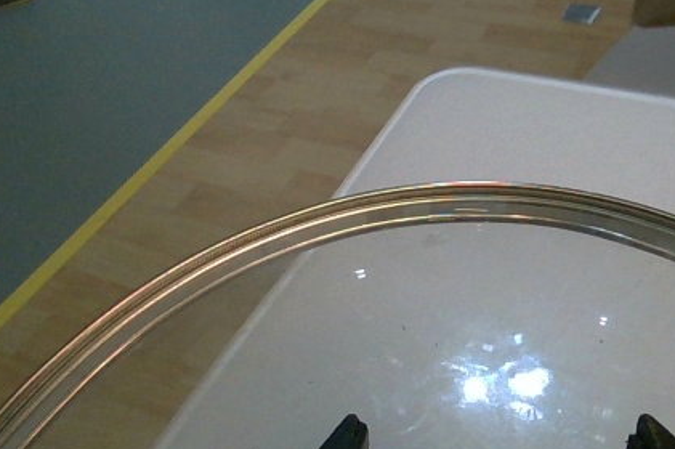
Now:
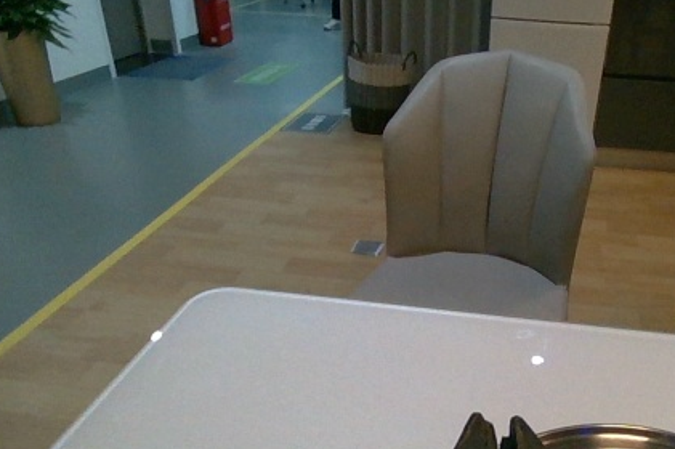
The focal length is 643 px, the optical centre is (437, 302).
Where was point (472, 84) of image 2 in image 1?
out of view
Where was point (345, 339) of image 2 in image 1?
[651, 154]
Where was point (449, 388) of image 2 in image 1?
out of view
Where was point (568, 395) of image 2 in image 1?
out of view
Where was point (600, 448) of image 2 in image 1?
out of view
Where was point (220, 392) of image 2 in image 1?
hidden
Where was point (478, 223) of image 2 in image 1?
out of view
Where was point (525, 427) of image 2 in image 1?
on the gripper
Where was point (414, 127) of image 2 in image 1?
out of view
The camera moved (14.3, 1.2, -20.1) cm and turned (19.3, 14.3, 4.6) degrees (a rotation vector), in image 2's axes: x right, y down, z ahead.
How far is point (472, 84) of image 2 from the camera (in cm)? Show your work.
Match in image 1: out of view, so can't triangulate
Estimated depth: about 144.6 cm
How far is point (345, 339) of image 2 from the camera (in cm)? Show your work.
Match in image 1: (651, 154)
Lens distortion: small
With the camera's turn undone = (651, 154) rotated by (-19.3, -14.3, -4.6) degrees = (476, 367)
Parallax in x = 476 - 345 = 131 px
Pixels from centre = 476 - 437 = 39 px
Depth = (focal length * move right - pixels from centre * move ahead) / parallax = (643 * 14.3 - 39 * (-20.1)) / 131 = (9194.9 - (-783.9)) / 131 = 9978.8 / 131 = 76.2 cm
